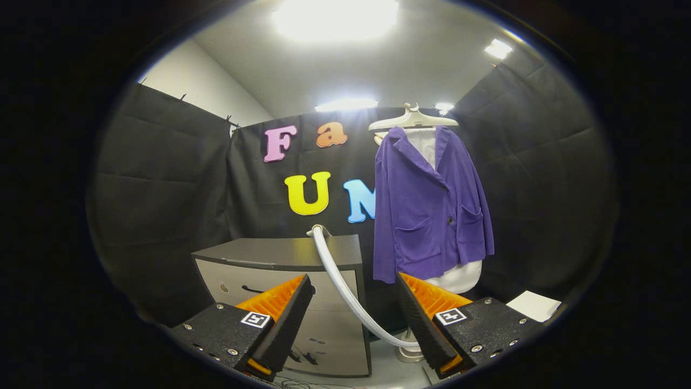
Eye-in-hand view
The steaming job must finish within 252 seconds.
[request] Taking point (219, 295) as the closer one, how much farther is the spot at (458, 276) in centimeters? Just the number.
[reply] 13.9
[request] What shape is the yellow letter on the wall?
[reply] It is shaped like a capital U, with a rounded bottom and two upright arms.
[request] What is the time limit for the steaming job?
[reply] 252 seconds
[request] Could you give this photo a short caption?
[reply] Purple jacket hanging beside colorful wall letters
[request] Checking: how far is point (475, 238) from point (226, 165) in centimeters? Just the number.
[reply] 156.3
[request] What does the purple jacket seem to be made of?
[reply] It seems to be made of soft woven or knitted fabric.
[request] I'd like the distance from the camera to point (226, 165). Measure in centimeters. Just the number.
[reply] 107.2
